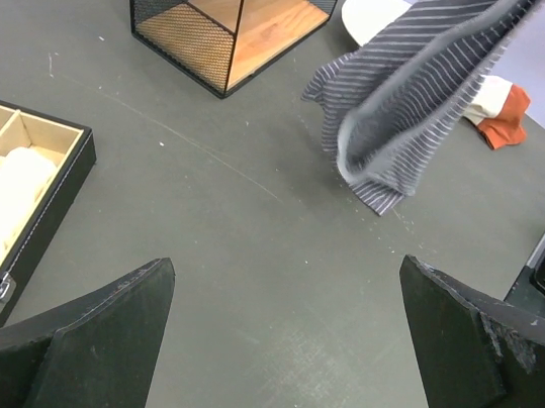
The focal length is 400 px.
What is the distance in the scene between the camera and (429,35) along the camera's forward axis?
300mm

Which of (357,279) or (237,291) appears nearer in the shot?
(237,291)

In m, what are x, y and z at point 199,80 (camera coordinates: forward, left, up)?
(0.520, 0.094, 0.161)

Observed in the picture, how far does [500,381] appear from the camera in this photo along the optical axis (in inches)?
3.03

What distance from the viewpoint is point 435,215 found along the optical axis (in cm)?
50.8

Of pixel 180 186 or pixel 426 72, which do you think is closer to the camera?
pixel 426 72

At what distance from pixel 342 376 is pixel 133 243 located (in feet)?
0.772

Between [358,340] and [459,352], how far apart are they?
312mm

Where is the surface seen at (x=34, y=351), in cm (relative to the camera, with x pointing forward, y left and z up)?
(7.0, 4.2, -2.6)

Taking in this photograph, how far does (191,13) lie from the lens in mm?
461

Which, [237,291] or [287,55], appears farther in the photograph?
[287,55]

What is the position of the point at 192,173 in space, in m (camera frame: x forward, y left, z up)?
(0.444, 0.089, 0.034)

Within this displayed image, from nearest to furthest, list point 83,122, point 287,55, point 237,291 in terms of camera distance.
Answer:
point 237,291, point 83,122, point 287,55

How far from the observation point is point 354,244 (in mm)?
449

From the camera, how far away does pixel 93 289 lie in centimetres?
35.0

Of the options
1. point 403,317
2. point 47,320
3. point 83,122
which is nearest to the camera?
point 47,320

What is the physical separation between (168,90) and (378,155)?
27.8 cm

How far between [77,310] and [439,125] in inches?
12.52

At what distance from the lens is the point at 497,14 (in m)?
0.259

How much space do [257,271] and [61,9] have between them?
43.8 centimetres

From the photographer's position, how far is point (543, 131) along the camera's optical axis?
68.9 cm

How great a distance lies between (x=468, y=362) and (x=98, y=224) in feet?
1.193

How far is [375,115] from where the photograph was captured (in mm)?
366
